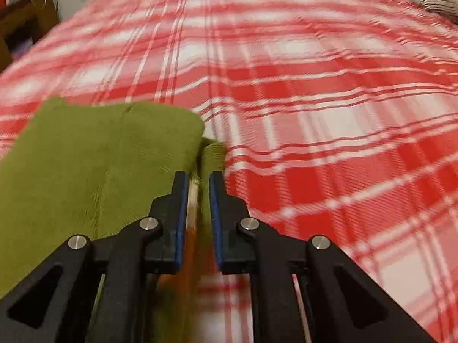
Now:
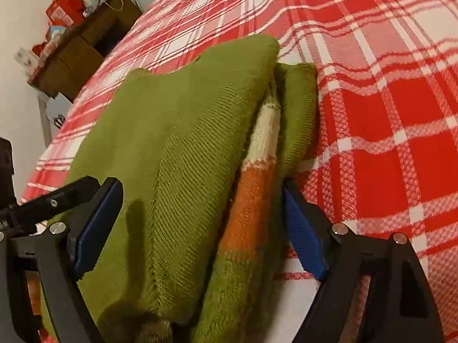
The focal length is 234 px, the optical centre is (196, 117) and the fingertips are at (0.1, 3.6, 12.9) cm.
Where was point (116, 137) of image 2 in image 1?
[33, 167]
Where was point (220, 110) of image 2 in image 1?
[152, 174]
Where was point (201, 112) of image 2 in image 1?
[132, 170]
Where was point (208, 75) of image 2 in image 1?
[140, 134]
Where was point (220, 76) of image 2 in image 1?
[153, 138]
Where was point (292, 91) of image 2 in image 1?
[207, 164]
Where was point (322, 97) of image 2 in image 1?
[228, 173]
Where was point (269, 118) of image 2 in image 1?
[196, 194]
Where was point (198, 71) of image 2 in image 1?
[130, 126]
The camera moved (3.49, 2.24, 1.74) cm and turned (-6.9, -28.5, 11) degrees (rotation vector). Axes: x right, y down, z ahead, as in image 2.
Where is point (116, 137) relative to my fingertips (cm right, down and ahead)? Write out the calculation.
In image 1: (33, 167)
Lens distortion: too large to triangulate
Depth ≈ 21.9 cm
Right of the camera ≈ -7.9 cm
Down from the camera ≈ 2.0 cm
From the fingertips = (right, down, depth) − fingertips = (-7.9, 2.0, 21.9) − (0.1, 3.6, 12.9) = (-8.0, -1.6, 9.0) cm
Between the fingers? no
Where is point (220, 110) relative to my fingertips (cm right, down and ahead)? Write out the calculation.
In image 1: (152, 174)
Lens distortion: small
With the camera's turn undone = (152, 174) rotated by (6.9, 28.5, -11) degrees = (280, 142)
Disparity in x = 280 − 220 = 60 px
Pixels from centre = 280 − 196 = 84 px
Depth = (focal length × move right − pixels from centre × move ahead) / disparity = (234 × 3.49 − 84 × 1.74) / 60 = (816.66 − 146.16) / 60 = 670.5 / 60 = 11.2 cm
Right of the camera = (x − centre x) × depth / focal length = (220 − 196) × 11.2 / 234 = 1.1 cm
Down from the camera = (y − centre y) × depth / focal length = (110 − 117) × 11.2 / 234 = -0.3 cm
From the fingertips = (right, down, depth) − fingertips = (1.1, -0.3, 11.2) − (0.1, 3.6, 12.9) = (1.0, -3.9, -1.7) cm
Between the fingers? no
